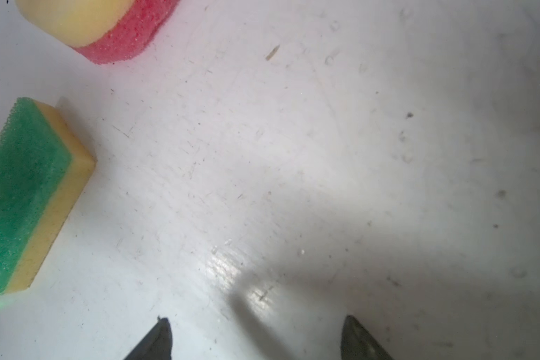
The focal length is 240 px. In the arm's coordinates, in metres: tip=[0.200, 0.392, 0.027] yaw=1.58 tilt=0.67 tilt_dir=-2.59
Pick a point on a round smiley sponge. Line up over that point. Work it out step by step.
Round smiley sponge: pixel (107, 22)
Going straight down, the gripper lands at: (268, 312)
Error right in the image ≈ -0.076 m
Error up in the image ≈ 0.137 m
Image right, in the arm's axes = (cos(yaw), sin(yaw)) = (cos(1.58), sin(1.58)) = (-0.009, 1.000)
Image up, in the arm's axes = (-sin(yaw), cos(yaw)) = (-1.000, -0.009)
Move = error right × image right + error up × image up = -0.076 × (-0.009, 1.000) + 0.137 × (-1.000, -0.009) = (-0.136, -0.077) m
Goal = tip + move = (0.200, 0.392) + (-0.136, -0.077) = (0.064, 0.315) m
Distance to move = √((-0.136)² + (-0.077)²) = 0.156 m
Already lined up (within 0.02 m)? 0.156 ≥ 0.02, so no
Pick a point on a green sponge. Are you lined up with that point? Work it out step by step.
Green sponge: pixel (42, 166)
Going straight down, the gripper lands at: (268, 312)
Error right in the image ≈ -0.141 m
Error up in the image ≈ 0.072 m
Image right, in the arm's axes = (cos(yaw), sin(yaw)) = (cos(1.58), sin(1.58)) = (-0.009, 1.000)
Image up, in the arm's axes = (-sin(yaw), cos(yaw)) = (-1.000, -0.009)
Move = error right × image right + error up × image up = -0.141 × (-0.009, 1.000) + 0.072 × (-1.000, -0.009) = (-0.071, -0.142) m
Goal = tip + move = (0.200, 0.392) + (-0.071, -0.142) = (0.129, 0.250) m
Distance to move = √((-0.071)² + (-0.142)²) = 0.159 m
Lined up (within 0.02 m)? 0.159 ≥ 0.02, so no
